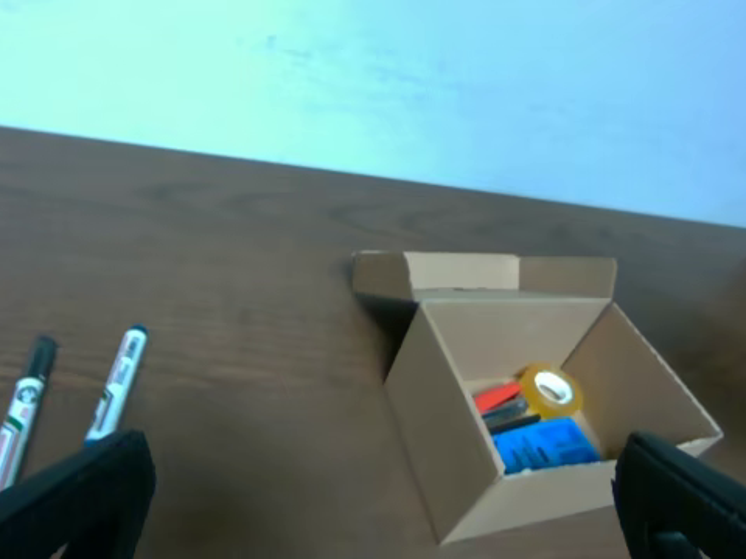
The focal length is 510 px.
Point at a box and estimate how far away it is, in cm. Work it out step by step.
Position in the image: (512, 311)
Endpoints: (393, 407), (636, 330)
Size in pixels = sqrt((636 - 393)^2 + (407 - 330)^2) = 255 px
Actual size: about 21.1 cm
Depth = focal length * actual size / size in pixels = 510 * 21.1 / 255 = 42.2 cm
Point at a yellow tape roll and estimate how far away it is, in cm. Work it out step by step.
Position in the image: (550, 390)
Endpoints: (538, 364), (563, 416)
Size in pixels = sqrt((563 - 538)^2 + (416 - 364)^2) = 58 px
Actual size: about 5.1 cm
Depth = focal length * actual size / size in pixels = 510 * 5.1 / 58 = 44.8 cm
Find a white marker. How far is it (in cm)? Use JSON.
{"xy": [135, 336], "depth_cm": 38.0}
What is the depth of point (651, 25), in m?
0.641
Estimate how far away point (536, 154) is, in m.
0.738
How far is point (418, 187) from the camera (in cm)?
71.1
